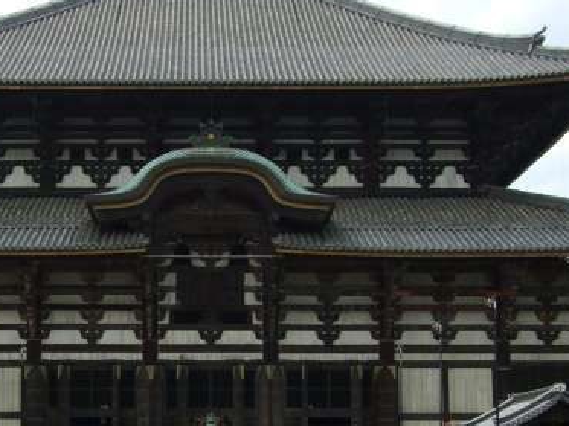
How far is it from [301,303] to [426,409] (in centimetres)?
714

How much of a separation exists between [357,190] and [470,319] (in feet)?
27.8

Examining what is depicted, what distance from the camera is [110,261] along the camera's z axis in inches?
2065

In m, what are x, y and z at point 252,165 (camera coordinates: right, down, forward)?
(-1.35, -1.97, 51.27)

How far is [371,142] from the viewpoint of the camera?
192 ft

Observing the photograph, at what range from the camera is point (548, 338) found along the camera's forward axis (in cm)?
5397

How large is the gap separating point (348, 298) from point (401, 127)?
9.85m

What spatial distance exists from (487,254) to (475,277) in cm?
320

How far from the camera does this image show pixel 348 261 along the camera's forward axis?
175ft

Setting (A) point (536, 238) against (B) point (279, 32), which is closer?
(A) point (536, 238)

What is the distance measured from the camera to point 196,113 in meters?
58.7

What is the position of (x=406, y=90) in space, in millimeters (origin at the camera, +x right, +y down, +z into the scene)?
(5535, -5538, 56811)

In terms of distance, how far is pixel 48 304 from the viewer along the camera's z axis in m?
52.6

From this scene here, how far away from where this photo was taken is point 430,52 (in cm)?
6171

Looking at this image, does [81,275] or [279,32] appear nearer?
[81,275]

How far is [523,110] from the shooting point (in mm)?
59207

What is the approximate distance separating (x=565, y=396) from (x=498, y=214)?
2074cm

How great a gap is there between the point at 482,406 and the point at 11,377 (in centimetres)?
2046

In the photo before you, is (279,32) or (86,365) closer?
(86,365)

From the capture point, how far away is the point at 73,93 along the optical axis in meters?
56.4

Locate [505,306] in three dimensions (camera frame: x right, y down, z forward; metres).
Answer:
(9.57, 4.06, 53.62)
